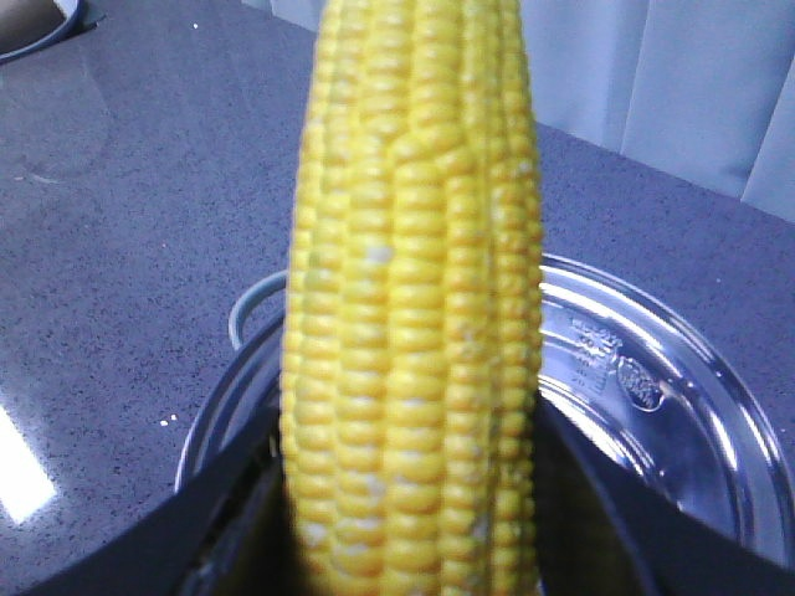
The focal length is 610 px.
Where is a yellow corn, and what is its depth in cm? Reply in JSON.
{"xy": [413, 338], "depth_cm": 9.1}
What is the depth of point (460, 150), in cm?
9.5
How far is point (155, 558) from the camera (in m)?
0.069
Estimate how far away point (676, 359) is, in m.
0.275
